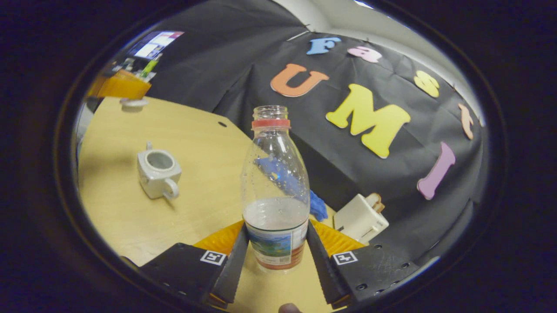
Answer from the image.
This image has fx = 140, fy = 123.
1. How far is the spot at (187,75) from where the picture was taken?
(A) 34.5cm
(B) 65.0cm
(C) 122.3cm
B
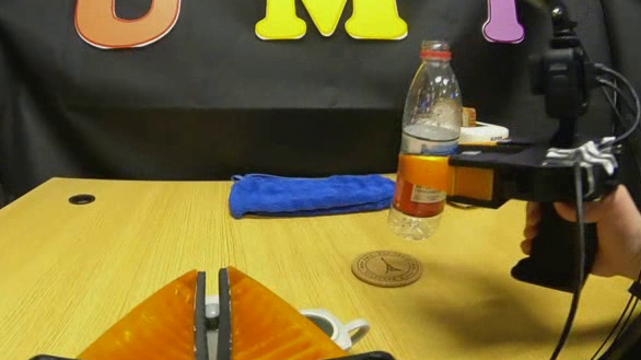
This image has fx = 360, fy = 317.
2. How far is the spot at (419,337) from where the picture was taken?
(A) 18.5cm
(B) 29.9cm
B
